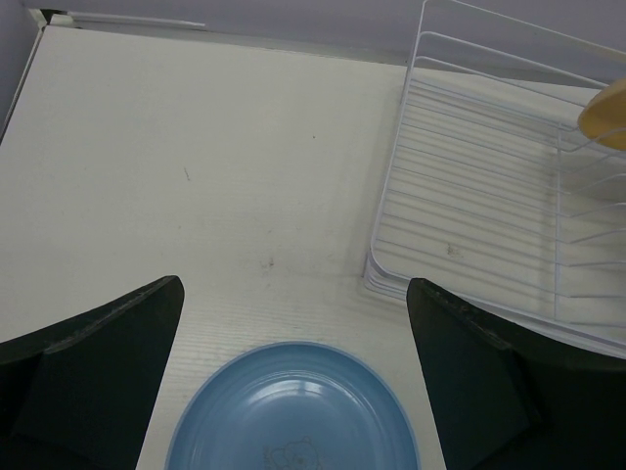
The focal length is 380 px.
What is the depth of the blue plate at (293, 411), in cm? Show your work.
Physical size ≈ 17.5 cm
Opposite edges: (188, 405), (400, 405)
Apparent size = 400 − 188 = 212 px
Distance from the camera = focal length × physical size ÷ apparent size = 380 × 17.5 ÷ 212 = 31.4 cm
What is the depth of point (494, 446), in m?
0.081
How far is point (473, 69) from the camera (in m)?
0.515
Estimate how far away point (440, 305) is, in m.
0.115
